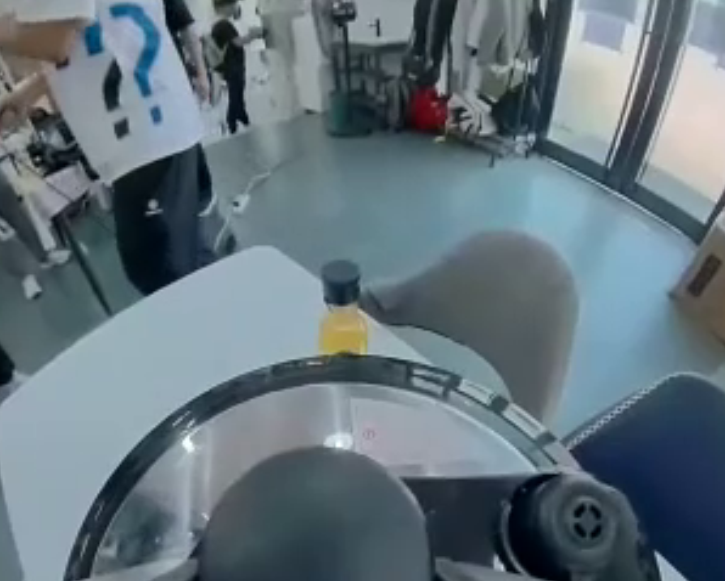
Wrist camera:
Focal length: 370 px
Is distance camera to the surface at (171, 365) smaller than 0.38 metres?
no
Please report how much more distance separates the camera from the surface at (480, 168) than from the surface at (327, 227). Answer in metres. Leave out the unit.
0.65
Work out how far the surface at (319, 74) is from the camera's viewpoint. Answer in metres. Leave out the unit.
4.10
